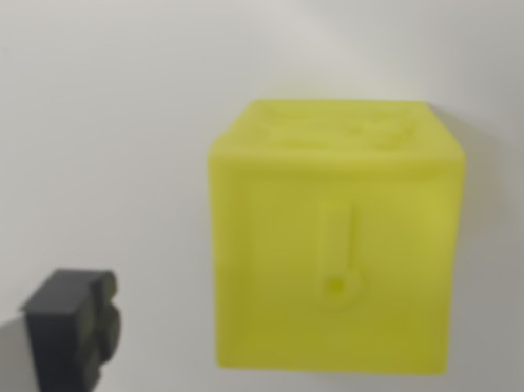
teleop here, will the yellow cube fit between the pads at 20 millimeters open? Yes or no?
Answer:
No.
